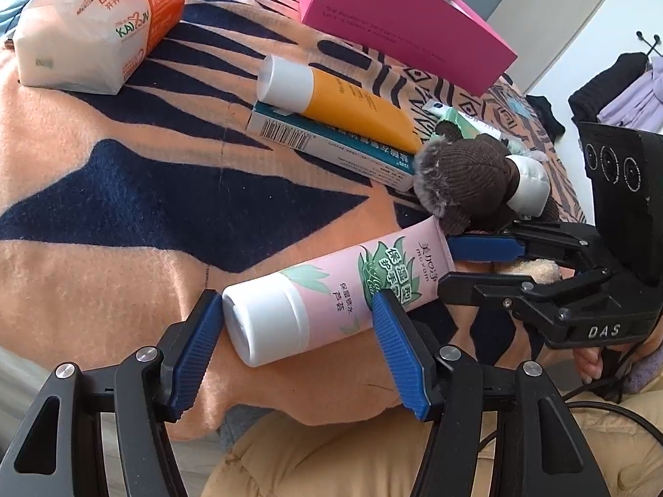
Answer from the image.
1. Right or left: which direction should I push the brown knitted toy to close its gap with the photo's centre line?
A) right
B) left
B
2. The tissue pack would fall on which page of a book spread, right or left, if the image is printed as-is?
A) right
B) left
B
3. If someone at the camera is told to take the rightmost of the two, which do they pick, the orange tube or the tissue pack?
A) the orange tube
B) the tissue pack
A
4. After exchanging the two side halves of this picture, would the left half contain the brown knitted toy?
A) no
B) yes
B
